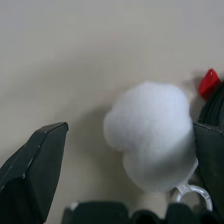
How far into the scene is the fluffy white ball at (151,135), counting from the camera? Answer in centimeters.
Approximately 8.9 cm

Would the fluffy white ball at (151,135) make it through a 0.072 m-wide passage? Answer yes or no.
Yes

